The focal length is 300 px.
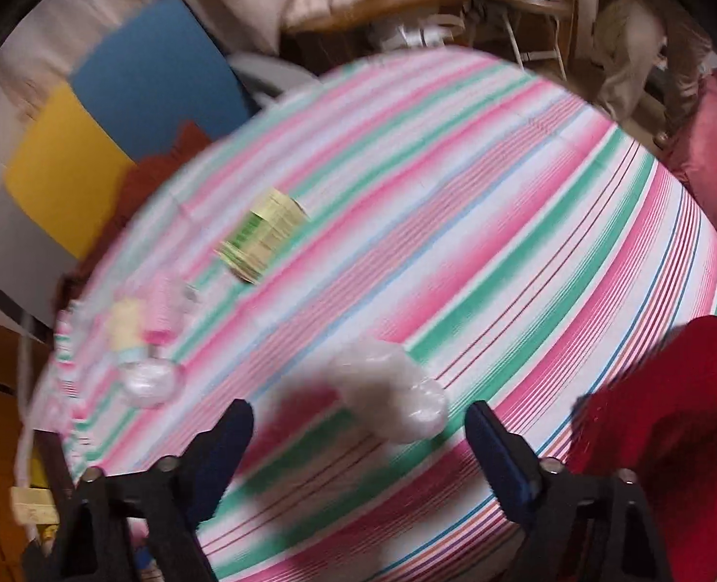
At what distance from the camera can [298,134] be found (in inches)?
12.02

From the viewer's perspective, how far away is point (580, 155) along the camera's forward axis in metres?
0.208

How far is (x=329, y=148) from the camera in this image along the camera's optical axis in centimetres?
28.2

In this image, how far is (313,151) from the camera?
28.6 cm

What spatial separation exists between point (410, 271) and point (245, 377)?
0.143m

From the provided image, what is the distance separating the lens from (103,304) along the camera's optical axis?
0.983 feet

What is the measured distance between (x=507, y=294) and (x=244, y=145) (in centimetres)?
32.9

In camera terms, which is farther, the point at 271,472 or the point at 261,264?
the point at 261,264

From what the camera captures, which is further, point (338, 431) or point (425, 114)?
point (425, 114)

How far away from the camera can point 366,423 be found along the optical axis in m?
0.152

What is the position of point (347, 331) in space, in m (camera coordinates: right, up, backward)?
(-0.007, -0.027, -0.199)

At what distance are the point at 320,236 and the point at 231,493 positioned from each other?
21.3 centimetres

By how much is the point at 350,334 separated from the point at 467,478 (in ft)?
0.389

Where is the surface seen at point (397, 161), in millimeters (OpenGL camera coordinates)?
(35, 117, -251)

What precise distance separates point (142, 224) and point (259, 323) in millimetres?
264

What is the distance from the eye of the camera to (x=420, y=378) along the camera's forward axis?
0.489 ft

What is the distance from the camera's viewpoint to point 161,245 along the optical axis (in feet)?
0.981

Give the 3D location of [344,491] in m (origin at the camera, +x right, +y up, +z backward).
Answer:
(-0.009, -0.123, -0.154)

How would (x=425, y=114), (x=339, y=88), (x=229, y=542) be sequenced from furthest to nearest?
1. (x=339, y=88)
2. (x=425, y=114)
3. (x=229, y=542)

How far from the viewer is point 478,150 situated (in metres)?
0.235

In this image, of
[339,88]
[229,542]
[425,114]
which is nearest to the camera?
[229,542]

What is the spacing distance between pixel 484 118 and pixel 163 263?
0.379 metres

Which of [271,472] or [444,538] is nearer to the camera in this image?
[444,538]
